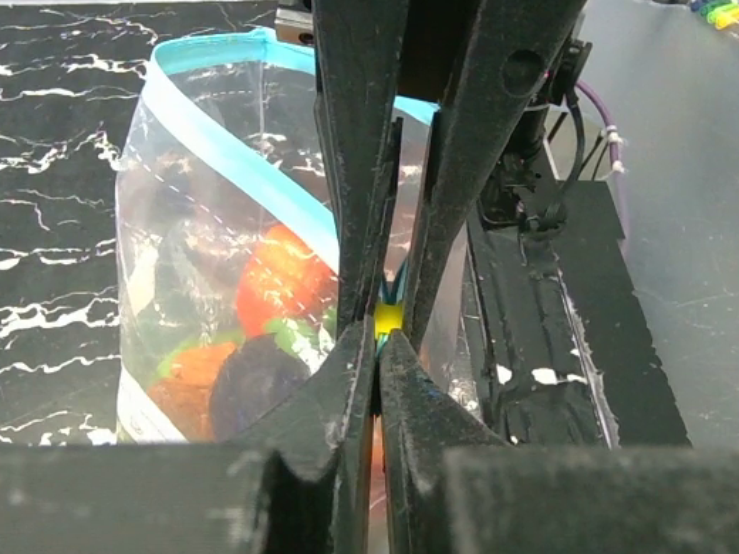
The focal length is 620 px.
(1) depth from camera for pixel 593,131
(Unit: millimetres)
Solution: Approx. 561 mm.
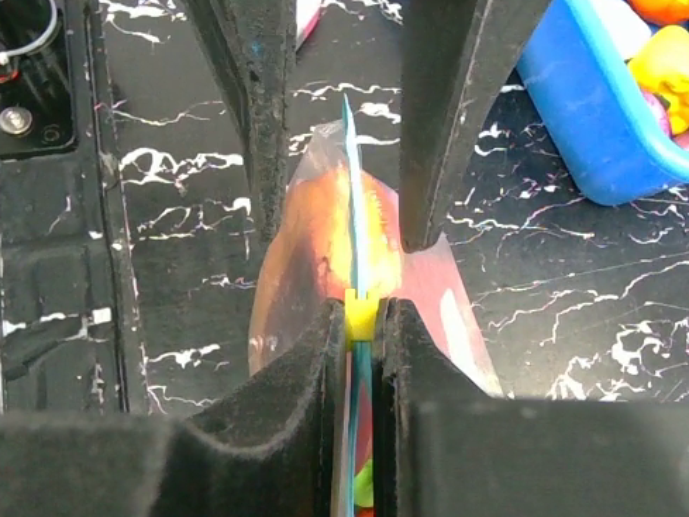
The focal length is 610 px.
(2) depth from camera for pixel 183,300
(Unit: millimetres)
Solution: Approx. 399 mm.
